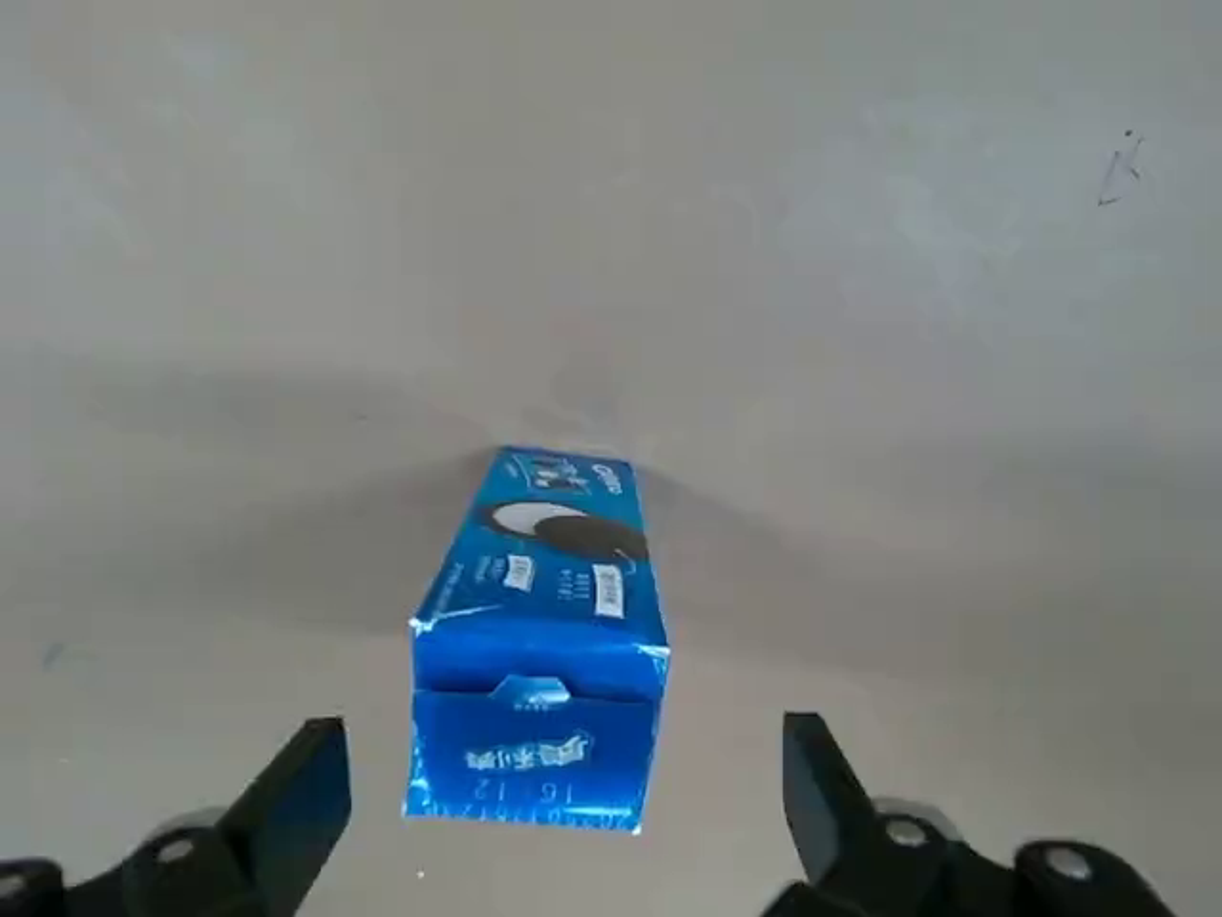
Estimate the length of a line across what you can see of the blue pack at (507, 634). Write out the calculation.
Physical size ≈ 6.0 cm
Edge pixels: (410, 627), (667, 646)
Apparent size = √((667 - 410)² + (646 - 627)²) = 258 px
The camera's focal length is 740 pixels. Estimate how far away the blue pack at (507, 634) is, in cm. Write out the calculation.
Distance = focal length × physical size / apparent size = 740 × 6.0 / 258 = 17.2 cm
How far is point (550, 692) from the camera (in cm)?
17.1
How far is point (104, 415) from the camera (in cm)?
33.0
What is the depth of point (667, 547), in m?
0.35
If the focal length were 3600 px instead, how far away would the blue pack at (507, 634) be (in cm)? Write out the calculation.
Distance = focal length × physical size / apparent size = 3600 × 6.0 / 258 = 83.7 cm
